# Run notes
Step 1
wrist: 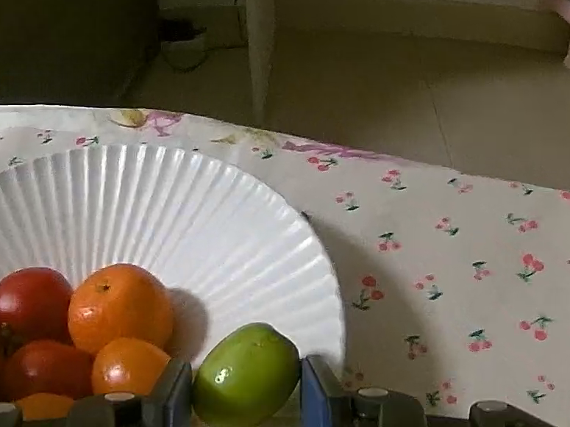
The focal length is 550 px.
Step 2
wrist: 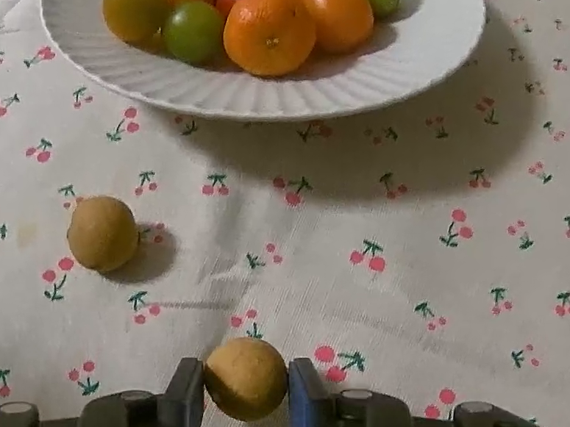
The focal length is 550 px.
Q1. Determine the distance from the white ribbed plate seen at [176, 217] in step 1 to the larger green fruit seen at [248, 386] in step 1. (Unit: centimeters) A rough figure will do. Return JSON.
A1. {"value_cm": 13}

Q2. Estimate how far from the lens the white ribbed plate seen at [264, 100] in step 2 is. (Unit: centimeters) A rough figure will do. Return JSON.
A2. {"value_cm": 20}

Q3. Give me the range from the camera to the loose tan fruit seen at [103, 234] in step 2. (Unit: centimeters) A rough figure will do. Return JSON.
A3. {"value_cm": 19}

